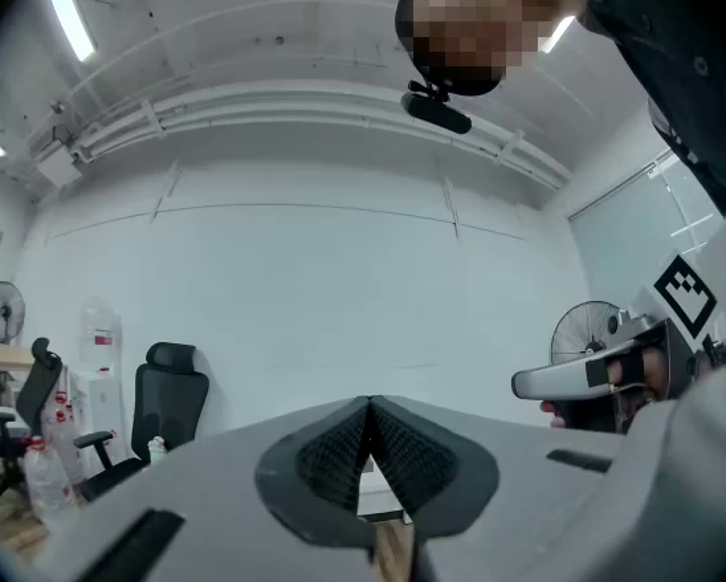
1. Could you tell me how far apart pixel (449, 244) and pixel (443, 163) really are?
1.02 m
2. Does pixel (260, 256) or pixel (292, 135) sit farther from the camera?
Pixel (292, 135)
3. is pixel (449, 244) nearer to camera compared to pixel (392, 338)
Nope
